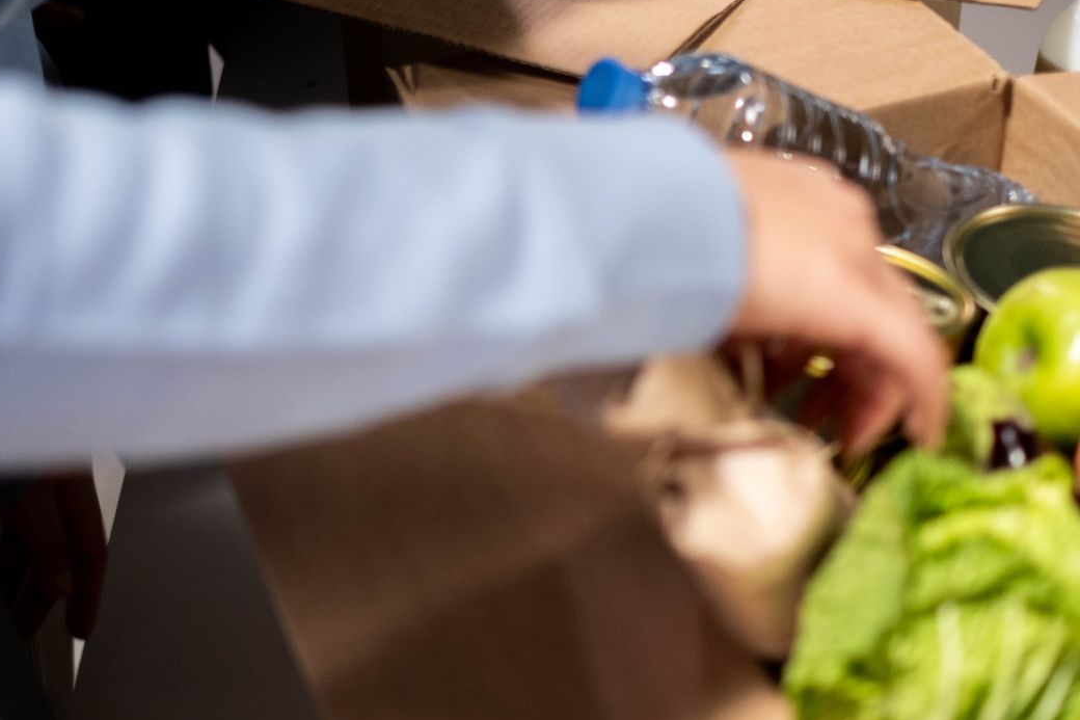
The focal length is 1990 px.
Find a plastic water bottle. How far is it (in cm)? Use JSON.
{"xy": [808, 134], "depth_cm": 118.5}
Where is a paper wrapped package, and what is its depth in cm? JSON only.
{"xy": [720, 484], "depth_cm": 90.1}
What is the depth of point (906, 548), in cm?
89.5
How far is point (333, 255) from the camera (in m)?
0.765
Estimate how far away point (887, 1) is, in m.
1.338
